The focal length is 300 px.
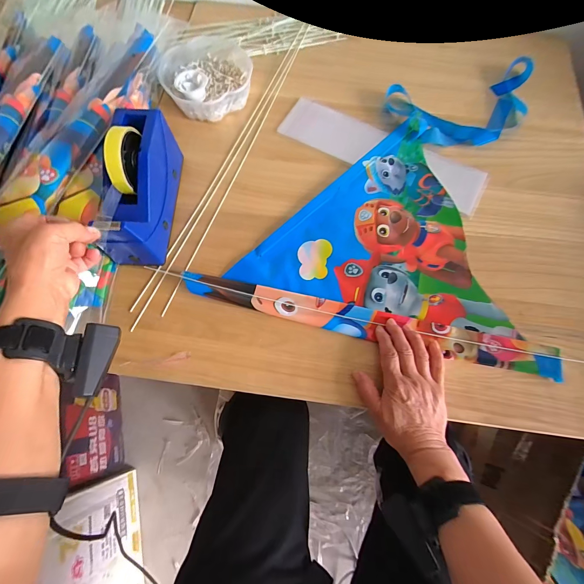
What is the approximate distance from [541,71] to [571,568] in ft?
2.801

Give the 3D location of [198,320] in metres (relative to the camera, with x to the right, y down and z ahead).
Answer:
(-0.130, 0.039, 0.425)

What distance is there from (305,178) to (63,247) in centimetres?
35.8

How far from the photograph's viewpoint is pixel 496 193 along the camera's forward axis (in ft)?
1.644

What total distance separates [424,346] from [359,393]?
4.18 inches

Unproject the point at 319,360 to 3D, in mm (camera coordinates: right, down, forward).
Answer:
(36, 90, 402)

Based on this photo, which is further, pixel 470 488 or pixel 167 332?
pixel 167 332

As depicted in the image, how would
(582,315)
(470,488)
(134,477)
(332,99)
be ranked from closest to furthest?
1. (470,488)
2. (582,315)
3. (332,99)
4. (134,477)

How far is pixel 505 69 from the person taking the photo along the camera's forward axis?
0.596 m

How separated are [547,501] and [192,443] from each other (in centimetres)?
75.8

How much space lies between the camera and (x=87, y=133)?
425 mm

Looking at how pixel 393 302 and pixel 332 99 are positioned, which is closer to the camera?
pixel 393 302

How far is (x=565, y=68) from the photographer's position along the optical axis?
1.942 ft

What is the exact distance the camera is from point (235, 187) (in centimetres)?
49.9

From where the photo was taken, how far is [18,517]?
207 mm

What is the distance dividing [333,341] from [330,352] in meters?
0.015

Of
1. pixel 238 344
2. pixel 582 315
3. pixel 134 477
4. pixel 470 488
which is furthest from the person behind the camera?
pixel 134 477

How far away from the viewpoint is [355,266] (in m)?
0.454

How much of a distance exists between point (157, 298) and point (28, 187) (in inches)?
8.12

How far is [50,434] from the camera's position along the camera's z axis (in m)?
0.243

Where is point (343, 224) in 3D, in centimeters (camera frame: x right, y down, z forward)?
(8.1, -10.5, 47.7)

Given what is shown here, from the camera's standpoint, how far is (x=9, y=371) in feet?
0.789
